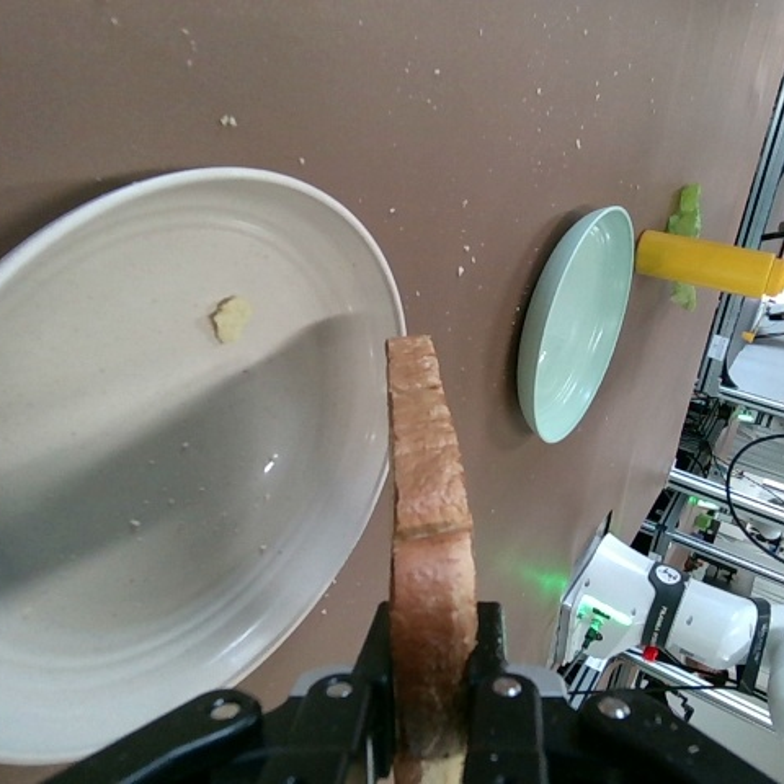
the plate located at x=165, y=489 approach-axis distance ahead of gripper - 58mm
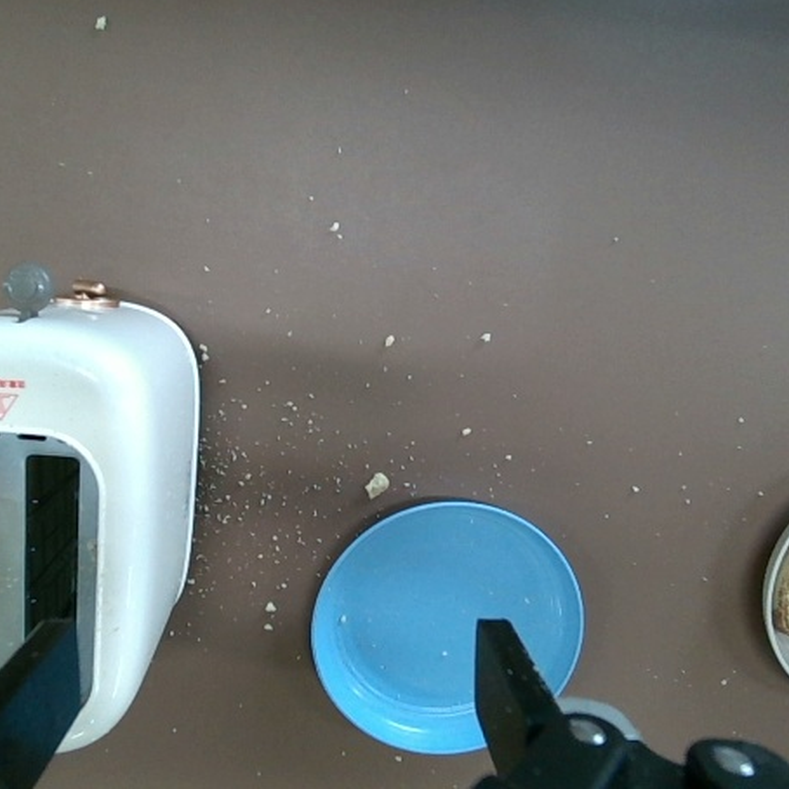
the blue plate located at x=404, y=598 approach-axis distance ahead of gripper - 326mm
